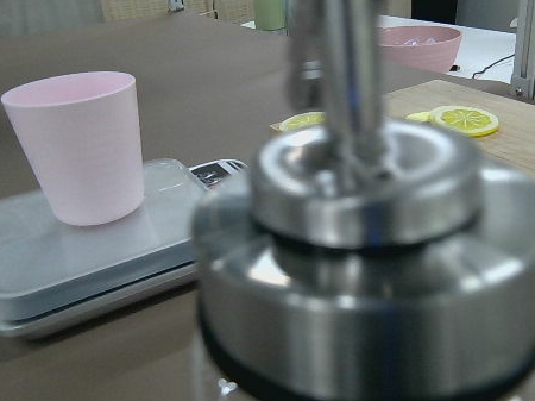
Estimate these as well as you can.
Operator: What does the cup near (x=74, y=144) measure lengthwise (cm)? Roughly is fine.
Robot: 10
